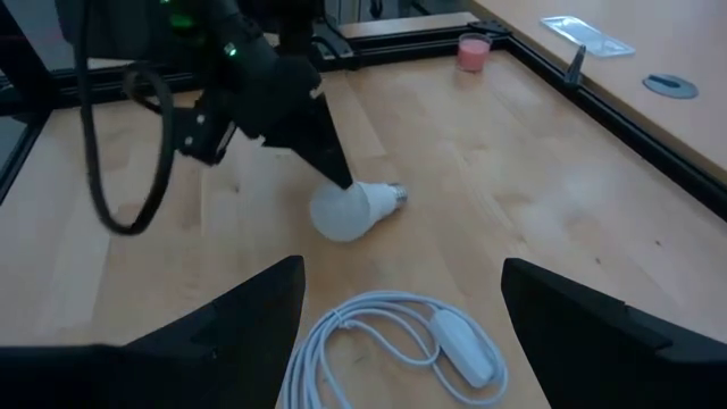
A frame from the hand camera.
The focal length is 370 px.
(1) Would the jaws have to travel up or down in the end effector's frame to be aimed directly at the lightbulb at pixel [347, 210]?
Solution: Down
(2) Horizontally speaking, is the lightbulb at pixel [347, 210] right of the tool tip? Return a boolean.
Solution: False
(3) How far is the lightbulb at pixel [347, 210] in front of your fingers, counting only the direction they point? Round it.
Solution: Approximately 0.21 m
